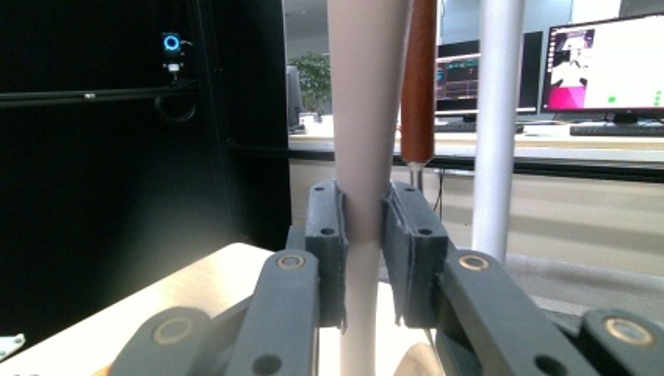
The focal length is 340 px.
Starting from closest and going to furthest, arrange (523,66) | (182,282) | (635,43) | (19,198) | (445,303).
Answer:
(445,303), (182,282), (19,198), (635,43), (523,66)

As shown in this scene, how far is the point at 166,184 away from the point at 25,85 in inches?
23.48

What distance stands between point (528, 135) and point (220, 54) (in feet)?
4.429

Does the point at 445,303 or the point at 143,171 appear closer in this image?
the point at 445,303

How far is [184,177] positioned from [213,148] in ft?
0.647

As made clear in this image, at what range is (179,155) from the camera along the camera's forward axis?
1567 millimetres

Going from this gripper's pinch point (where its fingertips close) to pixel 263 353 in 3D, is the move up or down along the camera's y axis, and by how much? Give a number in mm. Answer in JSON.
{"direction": "down", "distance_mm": 18}

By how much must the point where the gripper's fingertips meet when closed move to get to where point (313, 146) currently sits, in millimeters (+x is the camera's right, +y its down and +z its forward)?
(-82, -179, 1340)

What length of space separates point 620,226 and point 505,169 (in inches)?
56.33

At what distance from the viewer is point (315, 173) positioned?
1.850 m

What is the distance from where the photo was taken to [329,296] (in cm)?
8.4

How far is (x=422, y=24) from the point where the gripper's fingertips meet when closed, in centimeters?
9.8

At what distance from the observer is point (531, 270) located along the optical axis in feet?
4.733

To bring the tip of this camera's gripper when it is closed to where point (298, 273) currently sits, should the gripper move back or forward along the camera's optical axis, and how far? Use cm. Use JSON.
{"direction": "back", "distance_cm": 4.3}

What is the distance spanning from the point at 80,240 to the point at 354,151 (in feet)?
4.916

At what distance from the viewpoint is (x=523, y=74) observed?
1511 millimetres

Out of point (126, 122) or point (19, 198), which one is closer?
point (19, 198)

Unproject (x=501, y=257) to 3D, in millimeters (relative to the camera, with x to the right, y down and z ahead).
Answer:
(95, 40, 190)

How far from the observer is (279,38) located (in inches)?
53.49

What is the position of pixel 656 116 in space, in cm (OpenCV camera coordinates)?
(123.8, -26.7, 128.7)

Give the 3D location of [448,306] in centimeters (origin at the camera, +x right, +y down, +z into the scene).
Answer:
(2.6, 2.7, 7.5)

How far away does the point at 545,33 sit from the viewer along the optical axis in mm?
1420

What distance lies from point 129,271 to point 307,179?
0.944 m

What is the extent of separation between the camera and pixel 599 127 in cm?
132.0

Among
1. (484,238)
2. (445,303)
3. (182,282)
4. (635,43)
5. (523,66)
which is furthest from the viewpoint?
(523,66)

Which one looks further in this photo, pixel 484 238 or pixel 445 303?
pixel 484 238

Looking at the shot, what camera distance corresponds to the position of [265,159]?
5.029 ft
